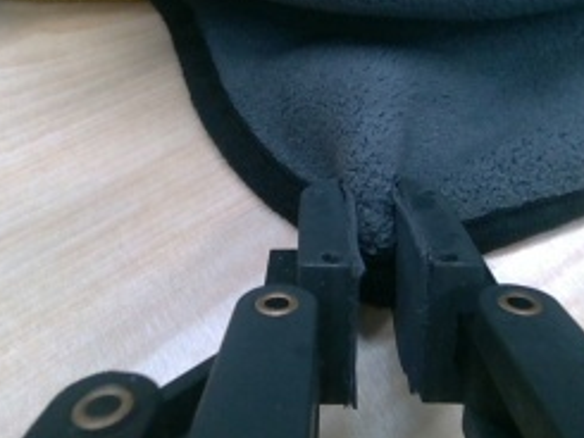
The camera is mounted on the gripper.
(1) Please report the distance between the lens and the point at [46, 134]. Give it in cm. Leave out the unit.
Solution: 13.8
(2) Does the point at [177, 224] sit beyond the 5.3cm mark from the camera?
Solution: Yes
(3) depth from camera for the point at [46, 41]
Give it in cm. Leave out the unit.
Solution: 15.4
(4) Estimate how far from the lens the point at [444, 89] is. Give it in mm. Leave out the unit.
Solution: 121
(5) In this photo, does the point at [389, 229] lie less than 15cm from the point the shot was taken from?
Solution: Yes
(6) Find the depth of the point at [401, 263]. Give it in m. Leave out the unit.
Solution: 0.090
